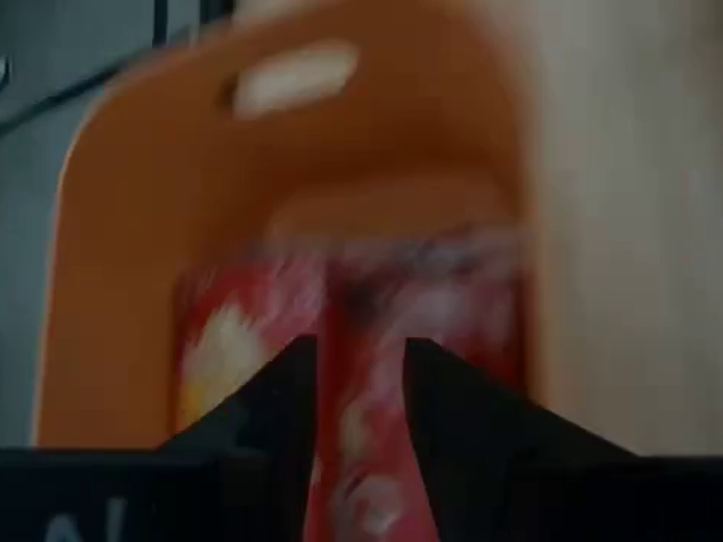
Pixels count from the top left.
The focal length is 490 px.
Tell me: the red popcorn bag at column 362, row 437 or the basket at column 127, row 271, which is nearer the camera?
Between the red popcorn bag at column 362, row 437 and the basket at column 127, row 271, the one closer to the camera is the red popcorn bag.
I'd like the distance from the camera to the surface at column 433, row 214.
In camera coordinates, the surface at column 433, row 214 has a depth of 9 inches.
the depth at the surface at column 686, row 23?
Relative to the camera, the surface at column 686, row 23 sits at a depth of 8 inches.
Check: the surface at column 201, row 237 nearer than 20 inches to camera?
Yes.
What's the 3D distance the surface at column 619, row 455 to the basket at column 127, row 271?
Measured in 3D, the distance from the surface at column 619, row 455 to the basket at column 127, row 271 is 8 inches.
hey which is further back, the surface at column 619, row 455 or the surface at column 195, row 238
Ranking the surface at column 619, row 455 and the surface at column 195, row 238 by depth, the farther comes out as the surface at column 195, row 238.
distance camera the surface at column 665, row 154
Along the camera's viewing axis, the surface at column 665, row 154 is 8 inches out.
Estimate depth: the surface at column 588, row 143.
The camera is separated from the surface at column 588, row 143 by 8 inches.
